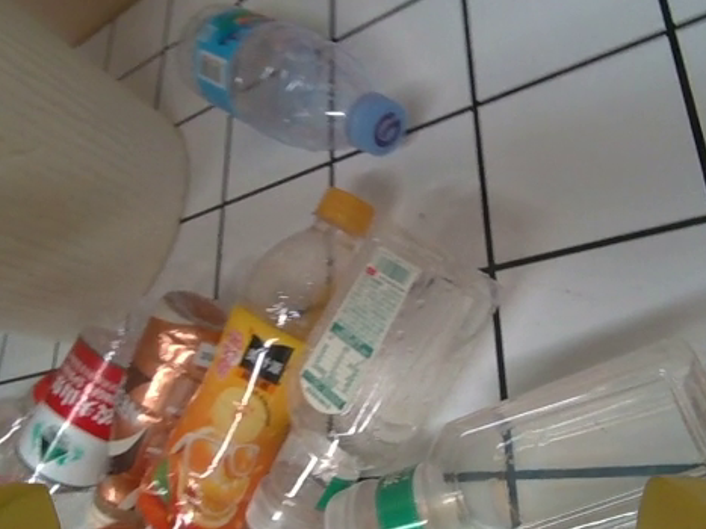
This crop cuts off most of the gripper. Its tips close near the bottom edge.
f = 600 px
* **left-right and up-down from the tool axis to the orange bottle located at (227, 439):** 2.2 in left and 5.0 in down
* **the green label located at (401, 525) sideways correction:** 1.0 in right
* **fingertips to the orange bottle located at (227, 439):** 8.5 in
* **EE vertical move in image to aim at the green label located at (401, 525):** down
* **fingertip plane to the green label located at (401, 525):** 4.0 in
